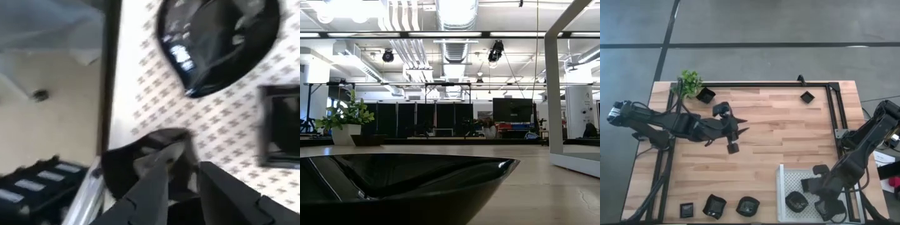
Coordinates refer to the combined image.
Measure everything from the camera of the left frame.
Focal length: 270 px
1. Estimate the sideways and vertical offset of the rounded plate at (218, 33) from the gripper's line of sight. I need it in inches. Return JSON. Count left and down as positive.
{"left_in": -1.1, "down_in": -2.1}
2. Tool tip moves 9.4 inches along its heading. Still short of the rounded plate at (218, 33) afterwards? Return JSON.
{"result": false}
